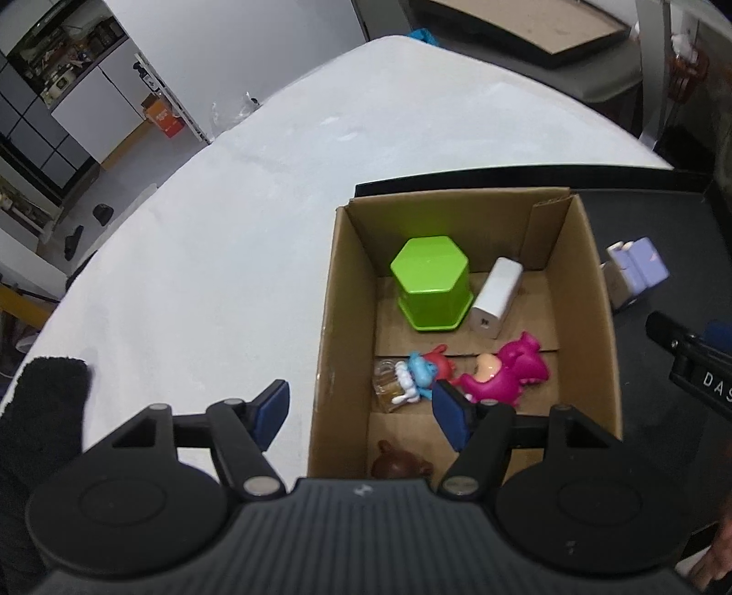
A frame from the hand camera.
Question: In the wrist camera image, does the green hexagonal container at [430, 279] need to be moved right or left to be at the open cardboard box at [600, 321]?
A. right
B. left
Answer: A

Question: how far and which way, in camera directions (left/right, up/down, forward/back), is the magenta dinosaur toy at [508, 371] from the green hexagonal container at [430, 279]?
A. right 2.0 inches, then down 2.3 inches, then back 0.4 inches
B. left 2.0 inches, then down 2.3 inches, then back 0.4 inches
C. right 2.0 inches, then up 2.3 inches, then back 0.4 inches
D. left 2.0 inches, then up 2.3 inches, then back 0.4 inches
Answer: A

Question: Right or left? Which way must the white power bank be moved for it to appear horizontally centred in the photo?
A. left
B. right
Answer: A

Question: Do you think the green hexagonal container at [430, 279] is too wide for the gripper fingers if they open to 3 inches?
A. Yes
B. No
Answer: B

